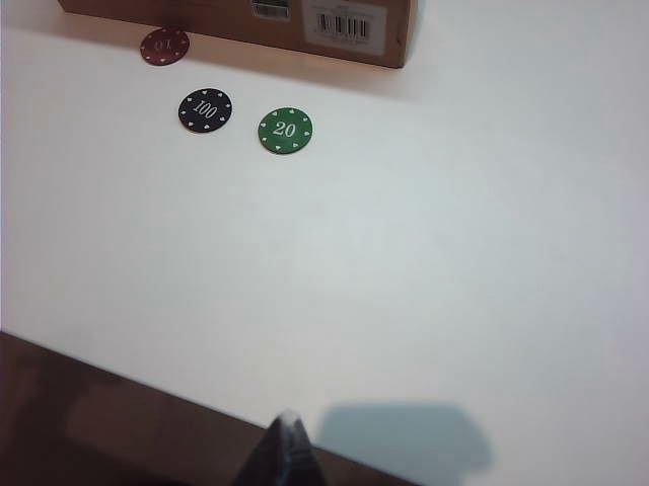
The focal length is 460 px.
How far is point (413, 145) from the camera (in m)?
0.316
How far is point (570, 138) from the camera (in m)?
0.310
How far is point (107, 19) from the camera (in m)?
0.385
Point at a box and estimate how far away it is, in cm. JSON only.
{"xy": [242, 19], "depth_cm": 34.5}
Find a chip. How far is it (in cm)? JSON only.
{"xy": [165, 46], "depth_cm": 36.7}
